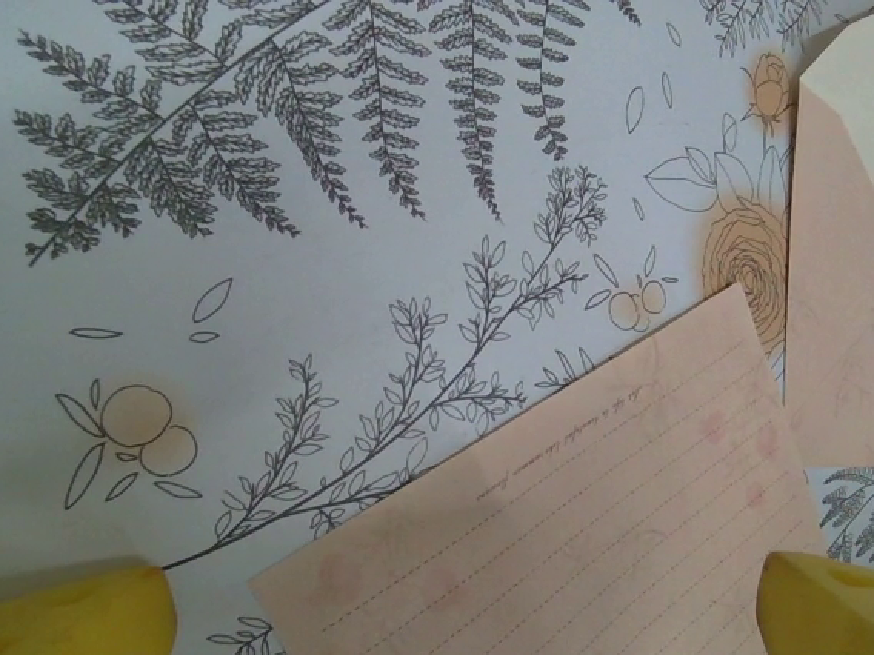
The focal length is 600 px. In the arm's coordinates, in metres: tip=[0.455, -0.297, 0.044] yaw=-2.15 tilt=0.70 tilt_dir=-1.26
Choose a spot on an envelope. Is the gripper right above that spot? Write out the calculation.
Envelope: pixel (862, 257)
Going straight down, the gripper lands at: (400, 557)
Error right in the picture ≈ 0.159 m
Error up in the picture ≈ 0.075 m
Picture right, in the arm's axes = (cos(yaw), sin(yaw)) = (cos(-2.15), sin(-2.15)) = (-0.547, -0.837)
Picture up, in the arm's axes = (-sin(yaw), cos(yaw)) = (0.837, -0.547)
Move = error right * picture right + error up * picture up = 0.159 * (-0.547, -0.837) + 0.075 * (0.837, -0.547) = (-0.024, -0.174) m
New position = tip + move = (0.455, -0.297) + (-0.024, -0.174) = (0.431, -0.471) m
Length of the move = sqrt((-0.024)^2 + (-0.174)^2) = 0.176 m
Lined up (within 0.02 m)? 0.176 >= 0.02, so no
